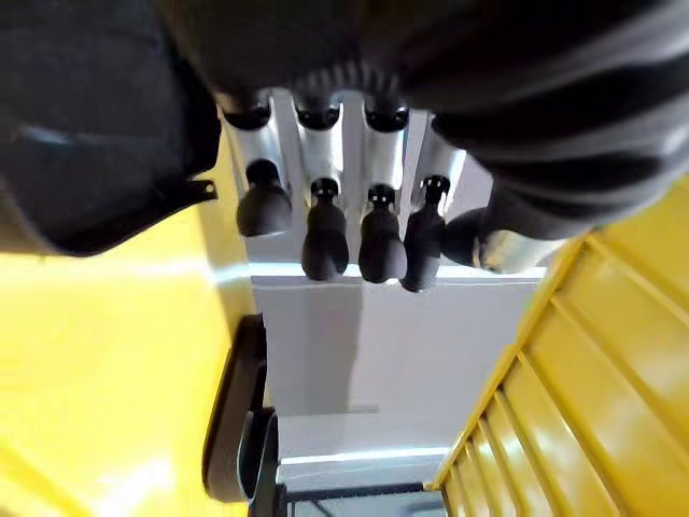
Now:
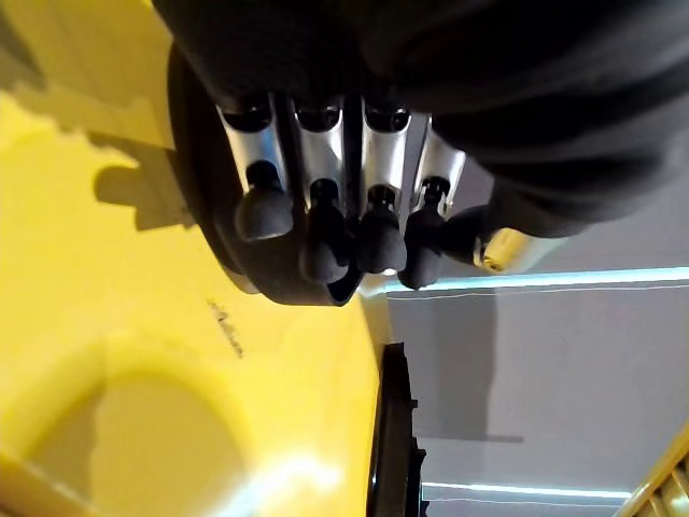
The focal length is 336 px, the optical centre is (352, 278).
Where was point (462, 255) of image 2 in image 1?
on the gripper
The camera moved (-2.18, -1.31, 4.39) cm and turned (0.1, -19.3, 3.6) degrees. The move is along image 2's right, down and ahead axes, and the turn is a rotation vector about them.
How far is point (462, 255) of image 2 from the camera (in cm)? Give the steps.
Same point in image 1: it moves with the camera, so can't triangulate
Estimated depth ≈ 11.7 cm
